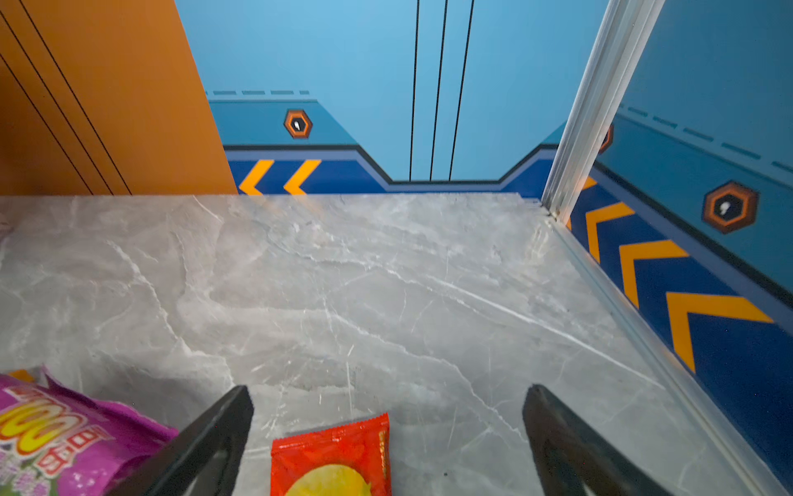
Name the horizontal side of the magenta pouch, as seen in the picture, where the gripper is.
Right.
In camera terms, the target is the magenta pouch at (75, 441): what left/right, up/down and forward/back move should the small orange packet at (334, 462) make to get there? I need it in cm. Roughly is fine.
14 centimetres left; 4 centimetres up; 3 centimetres back.
